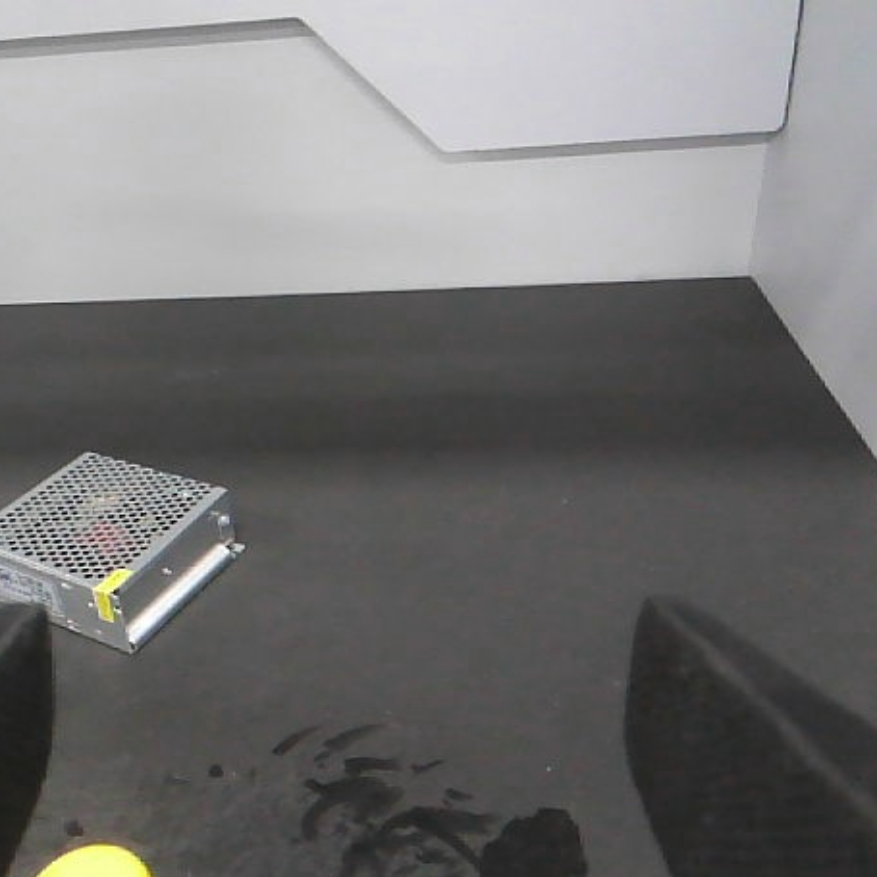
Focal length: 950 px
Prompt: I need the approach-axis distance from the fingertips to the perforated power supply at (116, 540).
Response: Approx. 353 mm.

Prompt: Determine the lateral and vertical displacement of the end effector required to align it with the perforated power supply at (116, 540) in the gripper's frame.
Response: 116 mm to the left, 165 mm down.

